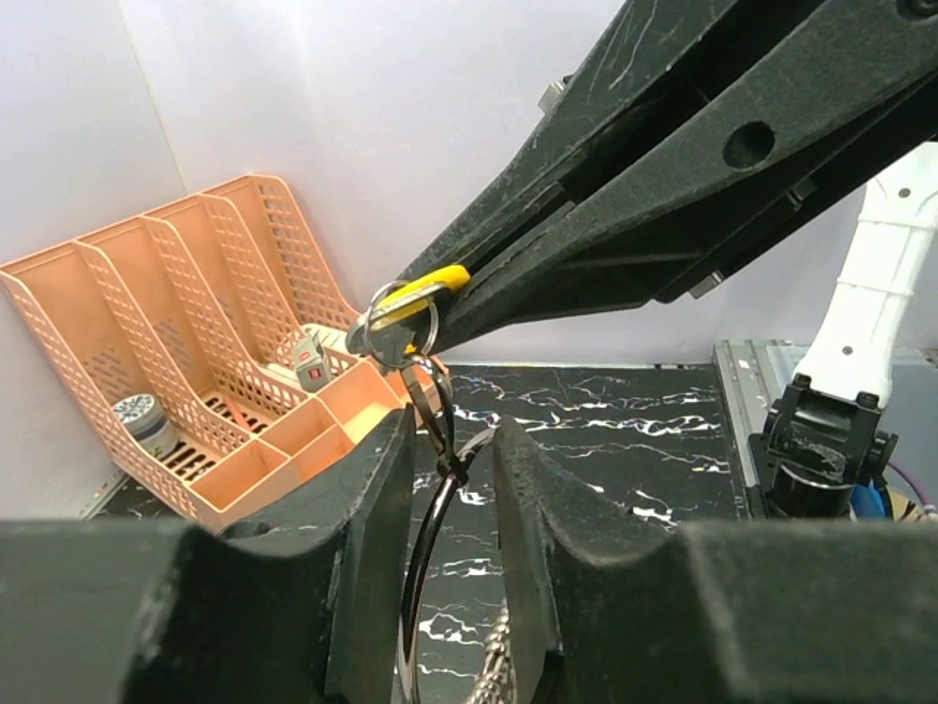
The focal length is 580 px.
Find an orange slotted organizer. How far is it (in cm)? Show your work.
Location: (173, 304)
Endpoints: (85, 415), (329, 272)
Size in pixels = √((329 - 85)² + (415 - 272)²) = 283 px
True size ≈ 34.5 cm
Distance from the camera = focal length · true size / size in pixels = 580 · 34.5 / 283 = 70.7 cm
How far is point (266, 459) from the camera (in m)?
0.606
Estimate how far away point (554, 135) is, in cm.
10.8
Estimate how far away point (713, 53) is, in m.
0.098
